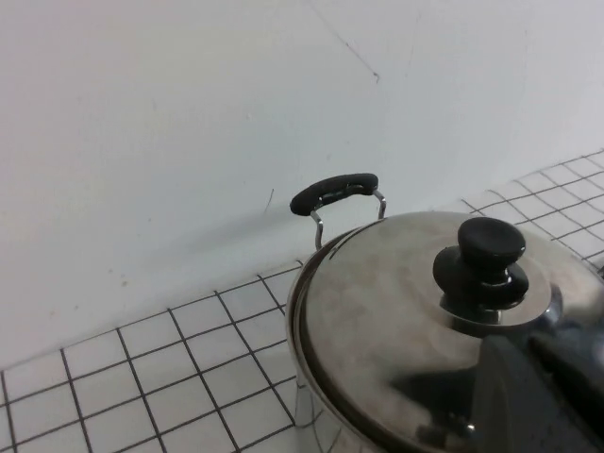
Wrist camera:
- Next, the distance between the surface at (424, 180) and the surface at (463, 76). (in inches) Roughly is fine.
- ~5 inches
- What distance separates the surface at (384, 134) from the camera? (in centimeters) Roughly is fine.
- Around 59 centimeters.
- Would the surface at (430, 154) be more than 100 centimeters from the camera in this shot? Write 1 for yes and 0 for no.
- 0
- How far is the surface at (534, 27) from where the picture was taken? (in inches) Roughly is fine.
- Approximately 24 inches.
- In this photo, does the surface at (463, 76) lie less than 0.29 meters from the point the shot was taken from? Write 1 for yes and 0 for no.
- 0
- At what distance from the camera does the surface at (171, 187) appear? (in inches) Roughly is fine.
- Looks like 20 inches.
